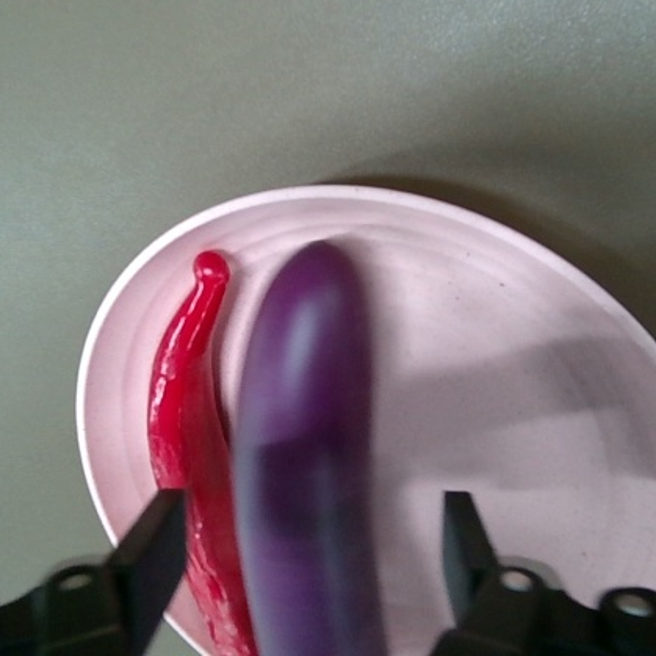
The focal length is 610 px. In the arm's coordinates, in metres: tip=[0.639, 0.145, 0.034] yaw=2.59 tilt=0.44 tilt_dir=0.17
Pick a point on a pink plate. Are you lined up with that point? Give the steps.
Pink plate: pixel (581, 406)
Where the gripper would land: (314, 516)
Offset right in the image ≈ 0.066 m
Offset up in the image ≈ 0.025 m
Image right, in the arm's axes = (cos(yaw), sin(yaw)) = (cos(2.59), sin(2.59)) = (-0.852, 0.524)
Image up, in the arm's axes = (-sin(yaw), cos(yaw)) = (-0.524, -0.852)
Move = offset right × image right + offset up × image up = 0.066 × (-0.852, 0.524) + 0.025 × (-0.524, -0.852) = (-0.069, 0.013) m
Target = tip + move = (0.639, 0.145) + (-0.069, 0.013) = (0.570, 0.158) m
Distance to move = √((-0.069)² + 0.013²) = 0.070 m
Lined up (within 0.02 m)? 0.070 ≥ 0.02, so no
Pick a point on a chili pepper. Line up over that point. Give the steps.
Chili pepper: pixel (188, 406)
Where the gripper would land: (314, 516)
Offset right in the image ≈ -0.050 m
Offset up in the image ≈ 0.014 m
Image right, in the arm's axes = (cos(yaw), sin(yaw)) = (cos(2.59), sin(2.59)) = (-0.852, 0.524)
Image up, in the arm's axes = (-sin(yaw), cos(yaw)) = (-0.524, -0.852)
Move = offset right × image right + offset up × image up = -0.050 × (-0.852, 0.524) + 0.014 × (-0.524, -0.852) = (0.035, -0.038) m
Target = tip + move = (0.639, 0.145) + (0.035, -0.038) = (0.674, 0.107) m
Distance to move = √(0.035² + (-0.038)²) = 0.052 m
Already lined up (within 0.02 m)? 0.052 ≥ 0.02, so no
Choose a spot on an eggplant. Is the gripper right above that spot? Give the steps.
Eggplant: pixel (306, 439)
Where the gripper would land: (314, 516)
Offset right in the image ≈ -0.003 m
Offset up in the image ≈ 0.022 m
Image right, in the arm's axes = (cos(yaw), sin(yaw)) = (cos(2.59), sin(2.59)) = (-0.852, 0.524)
Image up, in the arm's axes = (-sin(yaw), cos(yaw)) = (-0.524, -0.852)
Move = offset right × image right + offset up × image up = -0.003 × (-0.852, 0.524) + 0.022 × (-0.524, -0.852) = (-0.009, -0.020) m
Target = tip + move = (0.639, 0.145) + (-0.009, -0.020) = (0.630, 0.125) m
Distance to move = √((-0.009)² + (-0.020)²) = 0.022 m
Lined up (within 0.02 m)? 0.022 ≥ 0.02, so no
